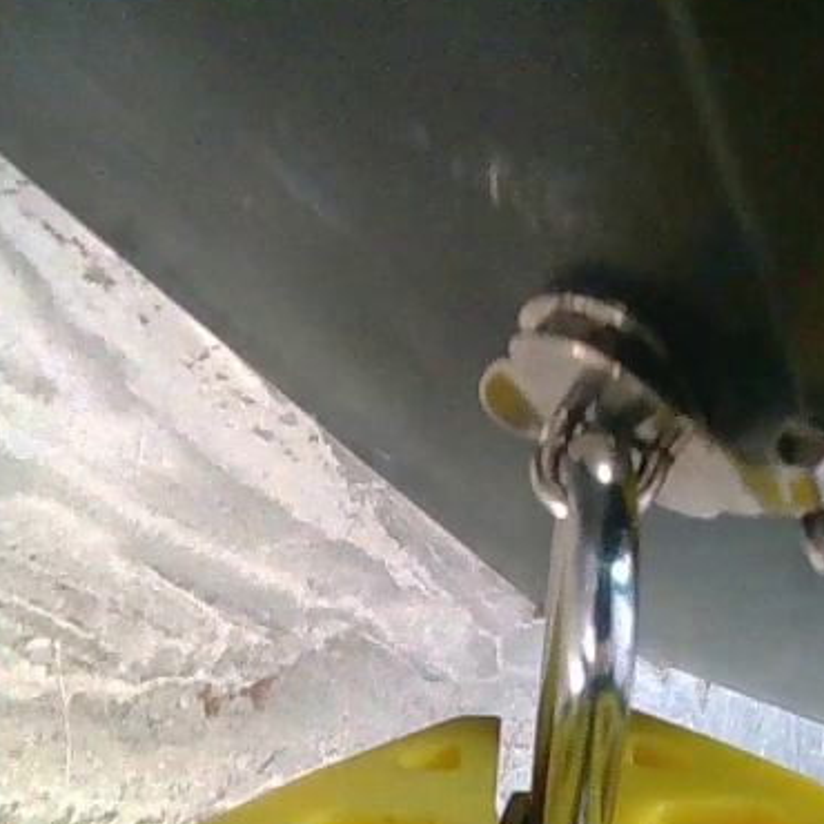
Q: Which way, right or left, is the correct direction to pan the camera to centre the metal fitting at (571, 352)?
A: Right.
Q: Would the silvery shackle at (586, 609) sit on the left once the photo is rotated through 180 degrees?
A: Yes.
